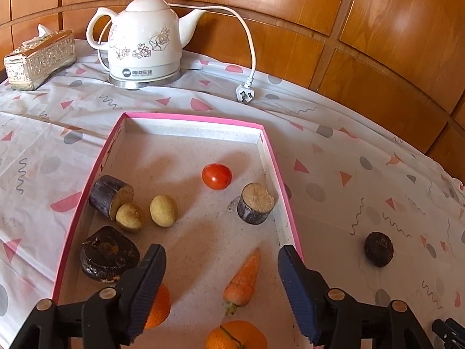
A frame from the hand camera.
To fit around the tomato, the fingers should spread 32 millimetres.
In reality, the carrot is 20 millimetres wide.
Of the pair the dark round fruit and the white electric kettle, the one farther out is the white electric kettle.
